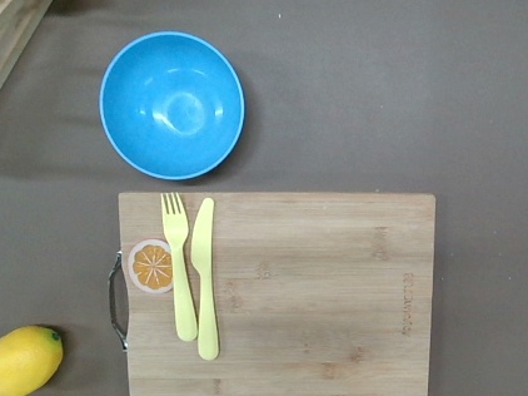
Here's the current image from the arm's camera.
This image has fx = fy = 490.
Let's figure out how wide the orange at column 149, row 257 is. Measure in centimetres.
4.6 centimetres

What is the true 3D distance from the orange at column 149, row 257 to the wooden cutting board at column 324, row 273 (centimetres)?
18.3 centimetres

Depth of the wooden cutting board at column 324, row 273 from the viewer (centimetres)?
51.1 centimetres

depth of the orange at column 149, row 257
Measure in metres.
0.502 metres

